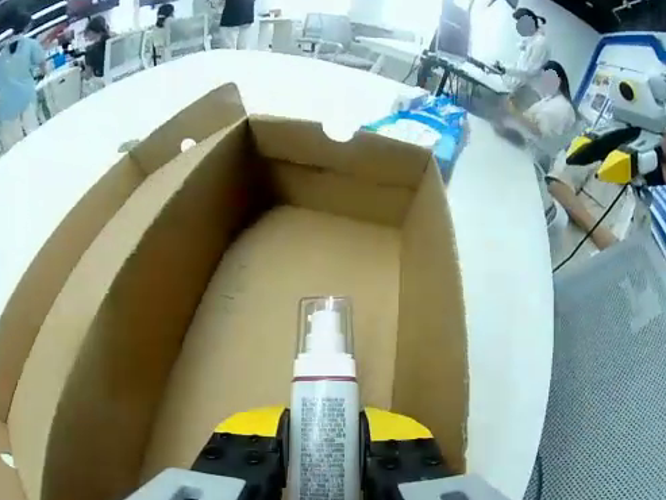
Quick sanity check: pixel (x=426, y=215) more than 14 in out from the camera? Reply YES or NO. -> NO.
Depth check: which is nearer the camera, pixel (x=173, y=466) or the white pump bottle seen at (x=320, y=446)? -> the white pump bottle seen at (x=320, y=446)
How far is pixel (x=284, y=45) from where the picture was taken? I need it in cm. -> 313.4 cm, roughly.
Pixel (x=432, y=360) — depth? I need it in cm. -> About 12.7 cm.
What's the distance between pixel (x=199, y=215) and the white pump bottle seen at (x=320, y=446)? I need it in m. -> Around 0.151 m, point to point.
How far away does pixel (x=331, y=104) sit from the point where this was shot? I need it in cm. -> It's about 47.3 cm away.
